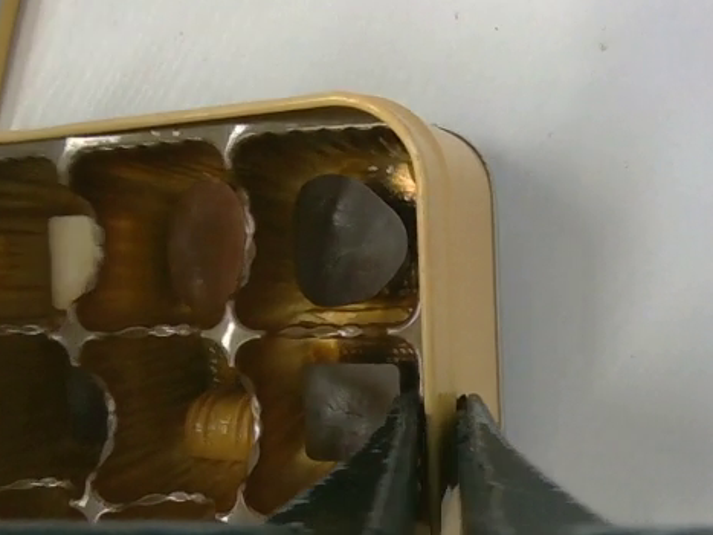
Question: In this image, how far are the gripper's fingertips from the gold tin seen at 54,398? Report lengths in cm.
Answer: 12.1cm in a straight line.

